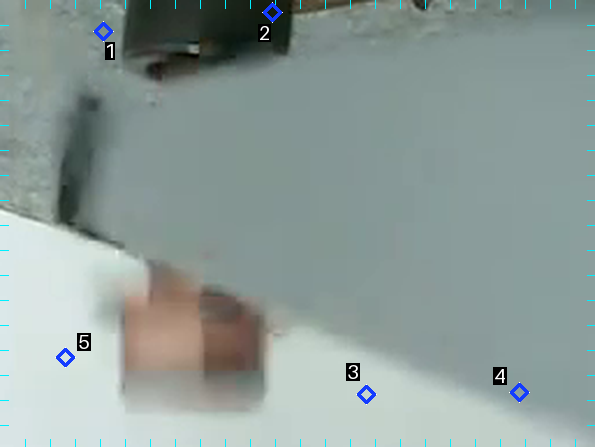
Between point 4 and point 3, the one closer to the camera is point 4.
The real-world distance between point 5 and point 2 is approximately 16.0 inches.
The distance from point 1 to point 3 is 12.7 inches.
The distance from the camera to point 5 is 19.4 inches.
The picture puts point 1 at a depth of 13.9 inches.
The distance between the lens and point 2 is 4.3 inches.
